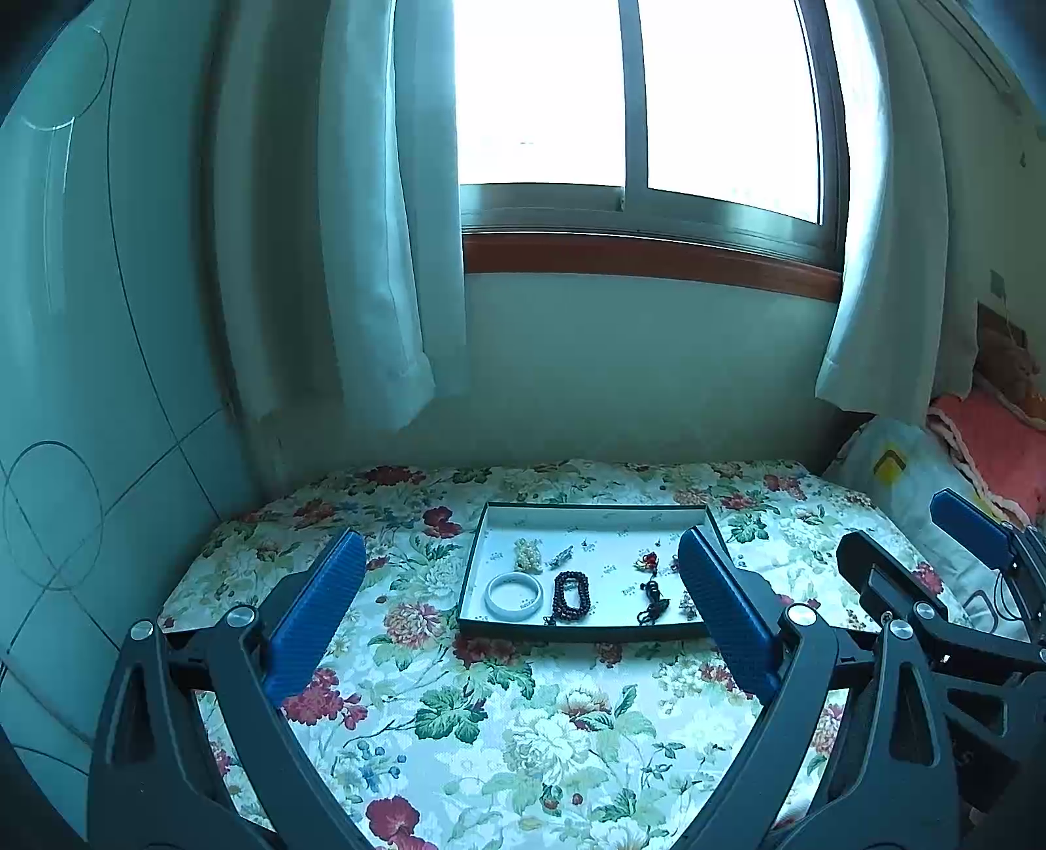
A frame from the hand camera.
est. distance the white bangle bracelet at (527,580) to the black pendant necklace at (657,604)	165 mm.
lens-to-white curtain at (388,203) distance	461 mm.
